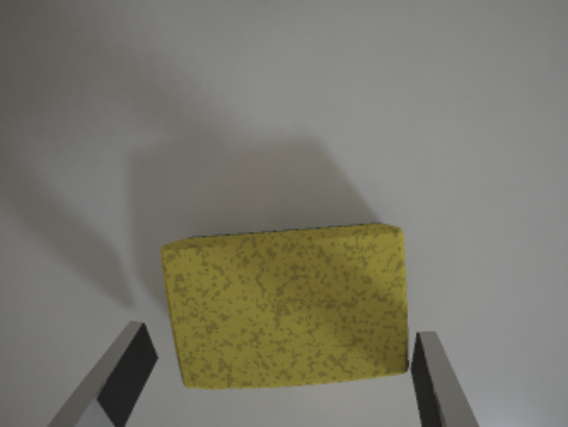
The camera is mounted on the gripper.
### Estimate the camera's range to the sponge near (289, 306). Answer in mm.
120 millimetres

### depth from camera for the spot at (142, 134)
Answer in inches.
6.1 inches

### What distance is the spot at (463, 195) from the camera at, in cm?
14.7 centimetres

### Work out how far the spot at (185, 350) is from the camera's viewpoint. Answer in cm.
12.3 centimetres

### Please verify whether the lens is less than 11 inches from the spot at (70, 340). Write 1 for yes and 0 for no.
1

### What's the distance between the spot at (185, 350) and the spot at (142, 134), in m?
0.095 metres

